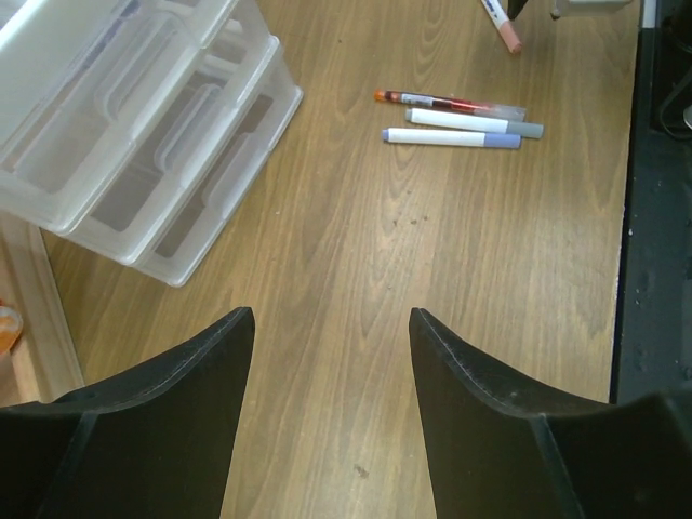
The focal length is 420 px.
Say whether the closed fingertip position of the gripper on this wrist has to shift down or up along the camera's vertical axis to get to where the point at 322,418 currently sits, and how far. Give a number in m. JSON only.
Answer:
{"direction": "down", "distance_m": 0.103}

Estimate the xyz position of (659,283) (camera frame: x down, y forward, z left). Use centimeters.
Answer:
(1.4, 31.8, -23.6)

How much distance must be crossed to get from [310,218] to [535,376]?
0.23 meters

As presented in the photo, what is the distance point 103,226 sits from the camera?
293 millimetres

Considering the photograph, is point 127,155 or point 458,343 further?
point 127,155

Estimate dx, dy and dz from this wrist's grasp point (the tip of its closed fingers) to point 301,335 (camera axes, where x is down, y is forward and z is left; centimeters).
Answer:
(4.1, 21.0, 3.4)

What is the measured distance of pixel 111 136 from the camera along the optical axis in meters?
0.26

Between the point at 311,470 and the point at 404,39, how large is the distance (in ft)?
1.37

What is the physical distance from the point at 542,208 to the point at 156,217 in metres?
0.32

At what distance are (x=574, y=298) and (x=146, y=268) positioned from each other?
346 millimetres

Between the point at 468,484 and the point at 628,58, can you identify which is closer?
the point at 468,484

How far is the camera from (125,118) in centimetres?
26.7

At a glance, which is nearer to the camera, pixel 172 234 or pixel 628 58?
pixel 172 234

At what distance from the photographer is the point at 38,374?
340 millimetres

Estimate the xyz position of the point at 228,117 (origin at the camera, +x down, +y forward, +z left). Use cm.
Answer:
(-12.3, 35.1, 10.0)

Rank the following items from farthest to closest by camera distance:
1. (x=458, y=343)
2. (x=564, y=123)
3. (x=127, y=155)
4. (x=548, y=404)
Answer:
(x=564, y=123) → (x=127, y=155) → (x=458, y=343) → (x=548, y=404)

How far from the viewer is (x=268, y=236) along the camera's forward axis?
39.4 cm

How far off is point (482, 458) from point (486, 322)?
0.28 meters

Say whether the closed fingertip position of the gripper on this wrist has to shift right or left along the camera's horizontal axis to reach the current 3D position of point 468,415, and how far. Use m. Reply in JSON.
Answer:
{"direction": "right", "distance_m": 0.028}

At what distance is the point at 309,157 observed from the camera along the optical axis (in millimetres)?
413

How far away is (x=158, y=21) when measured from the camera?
257 millimetres

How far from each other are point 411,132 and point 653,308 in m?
0.24

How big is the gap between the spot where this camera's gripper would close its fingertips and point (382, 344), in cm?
20.3

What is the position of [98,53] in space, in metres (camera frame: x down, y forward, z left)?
(-0.118, 0.234, 0.140)

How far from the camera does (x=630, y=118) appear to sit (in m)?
0.36

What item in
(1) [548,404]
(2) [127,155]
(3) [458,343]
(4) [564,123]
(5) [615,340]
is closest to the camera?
(1) [548,404]

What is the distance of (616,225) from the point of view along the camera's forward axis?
1.107 ft
